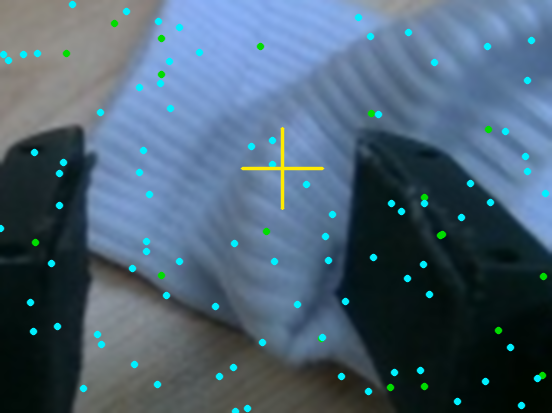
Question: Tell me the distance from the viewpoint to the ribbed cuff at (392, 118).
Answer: 11.2 cm.

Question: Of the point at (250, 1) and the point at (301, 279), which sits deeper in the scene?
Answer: The point at (250, 1).

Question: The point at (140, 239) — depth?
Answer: 13.3 cm.

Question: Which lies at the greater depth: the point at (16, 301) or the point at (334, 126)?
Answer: The point at (334, 126).

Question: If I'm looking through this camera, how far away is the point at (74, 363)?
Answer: 8.9 cm.

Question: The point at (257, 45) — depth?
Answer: 15.2 cm.

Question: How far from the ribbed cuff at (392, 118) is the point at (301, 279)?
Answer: 2.6 cm.

